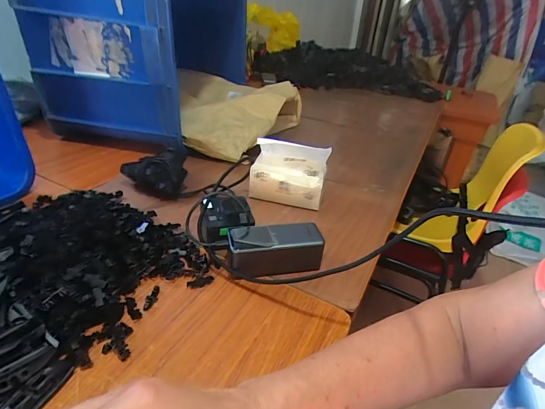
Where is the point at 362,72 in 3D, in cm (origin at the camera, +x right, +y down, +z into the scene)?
(41.7, -61.0, 155.8)

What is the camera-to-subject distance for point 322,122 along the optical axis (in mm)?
1053

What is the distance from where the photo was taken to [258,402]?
0.744ft

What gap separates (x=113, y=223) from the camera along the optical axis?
47.3cm

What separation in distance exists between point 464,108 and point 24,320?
5.370 ft

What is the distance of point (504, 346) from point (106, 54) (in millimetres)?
779

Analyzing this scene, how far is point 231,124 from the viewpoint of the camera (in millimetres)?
769

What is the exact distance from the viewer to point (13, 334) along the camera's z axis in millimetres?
328

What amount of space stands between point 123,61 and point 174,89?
11.4 centimetres

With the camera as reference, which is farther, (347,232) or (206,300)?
(347,232)

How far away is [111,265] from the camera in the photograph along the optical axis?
0.42 m

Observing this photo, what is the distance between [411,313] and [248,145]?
21.15 inches

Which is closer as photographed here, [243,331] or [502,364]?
[502,364]

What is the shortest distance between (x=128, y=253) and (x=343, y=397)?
340mm

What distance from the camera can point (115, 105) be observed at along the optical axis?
0.71 m

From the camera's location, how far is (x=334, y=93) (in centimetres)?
142.2

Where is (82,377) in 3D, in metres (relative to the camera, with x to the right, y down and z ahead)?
(-0.187, 0.172, 0.336)

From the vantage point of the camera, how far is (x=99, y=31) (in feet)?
2.20

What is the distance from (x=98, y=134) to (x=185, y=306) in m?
0.55

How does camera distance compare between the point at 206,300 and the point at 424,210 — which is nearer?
the point at 206,300

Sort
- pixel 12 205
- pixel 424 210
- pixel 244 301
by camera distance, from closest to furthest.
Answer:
pixel 244 301 → pixel 12 205 → pixel 424 210

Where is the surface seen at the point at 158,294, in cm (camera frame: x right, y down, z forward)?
(-14.3, 11.4, 42.7)

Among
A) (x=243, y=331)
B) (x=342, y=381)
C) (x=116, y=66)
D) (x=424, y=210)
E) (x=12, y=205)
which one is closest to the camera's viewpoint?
(x=342, y=381)
